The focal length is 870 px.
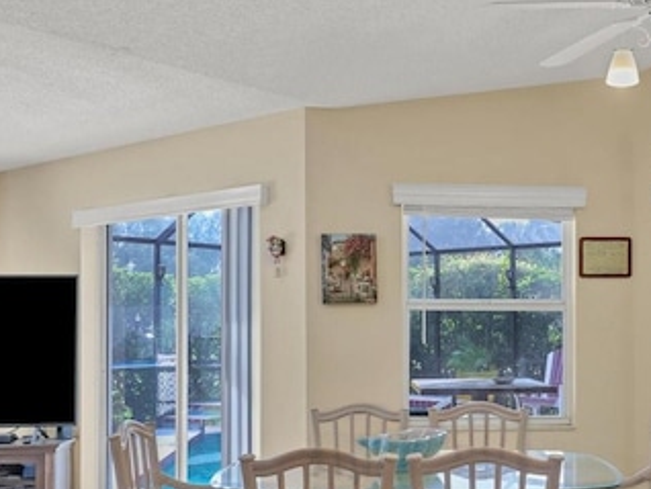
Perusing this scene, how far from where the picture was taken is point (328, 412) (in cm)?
445

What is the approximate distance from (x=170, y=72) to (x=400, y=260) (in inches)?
60.5

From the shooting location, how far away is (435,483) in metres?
3.25

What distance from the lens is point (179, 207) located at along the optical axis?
5.73 meters

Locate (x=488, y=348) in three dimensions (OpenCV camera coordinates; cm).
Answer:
(94, 60, 491)

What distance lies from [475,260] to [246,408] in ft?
5.63

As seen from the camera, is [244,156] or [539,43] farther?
[244,156]

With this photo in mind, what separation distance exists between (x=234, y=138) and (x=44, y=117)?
1.07 m

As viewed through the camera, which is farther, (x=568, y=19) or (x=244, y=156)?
(x=244, y=156)

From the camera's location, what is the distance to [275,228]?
202 inches

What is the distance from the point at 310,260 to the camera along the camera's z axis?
16.2 feet

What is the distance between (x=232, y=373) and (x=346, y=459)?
3.06 m

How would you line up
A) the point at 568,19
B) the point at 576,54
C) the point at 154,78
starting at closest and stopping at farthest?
the point at 576,54 < the point at 568,19 < the point at 154,78

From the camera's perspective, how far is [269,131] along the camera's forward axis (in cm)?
526

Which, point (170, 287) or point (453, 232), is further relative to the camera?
point (170, 287)

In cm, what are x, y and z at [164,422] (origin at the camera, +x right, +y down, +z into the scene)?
(-105, 119, 586)

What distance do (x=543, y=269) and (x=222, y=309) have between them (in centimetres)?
207

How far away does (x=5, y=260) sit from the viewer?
7.07 m

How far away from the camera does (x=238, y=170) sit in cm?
541

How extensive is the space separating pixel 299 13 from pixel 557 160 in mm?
1827

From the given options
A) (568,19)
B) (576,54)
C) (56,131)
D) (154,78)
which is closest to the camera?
(576,54)

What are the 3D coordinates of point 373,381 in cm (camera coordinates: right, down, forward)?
(27, 77, 485)

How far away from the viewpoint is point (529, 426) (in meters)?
4.66
